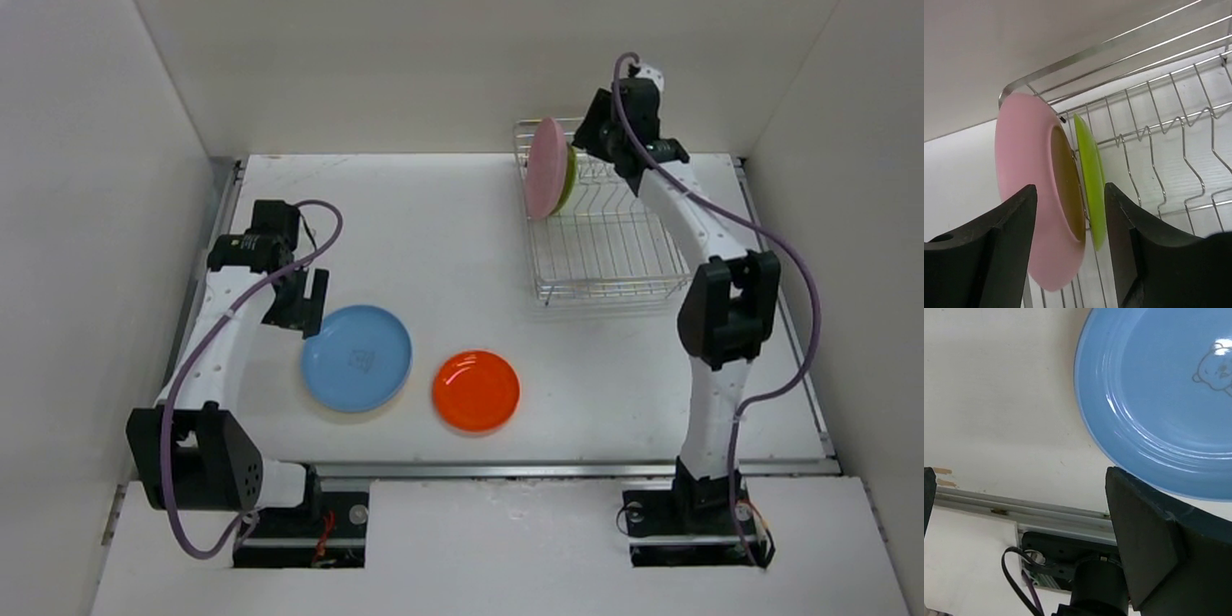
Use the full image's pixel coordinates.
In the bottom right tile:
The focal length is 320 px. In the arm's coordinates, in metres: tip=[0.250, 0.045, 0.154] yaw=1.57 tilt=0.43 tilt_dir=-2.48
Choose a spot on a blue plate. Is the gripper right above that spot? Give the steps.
Blue plate: at (1177, 359)
Where the gripper would land: (1070, 371)
Error right in the picture ~ 0.076 m
Error up in the picture ~ 0.020 m
Picture right, in the arm's axes = (cos(yaw), sin(yaw)) = (cos(1.57), sin(1.57)) = (0.001, 1.000)
Picture up, in the arm's axes = (-sin(yaw), cos(yaw)) = (-1.000, 0.001)
Move = error right * picture right + error up * picture up = 0.076 * (0.001, 1.000) + 0.020 * (-1.000, 0.001) = (-0.020, 0.076) m
New position = tip + move = (0.250, 0.045) + (-0.020, 0.076) = (0.230, 0.121) m
Distance to move = sqrt((-0.020)**2 + 0.076**2) = 0.079 m
Lined up (within 0.02 m)? 0.079 >= 0.02, so no
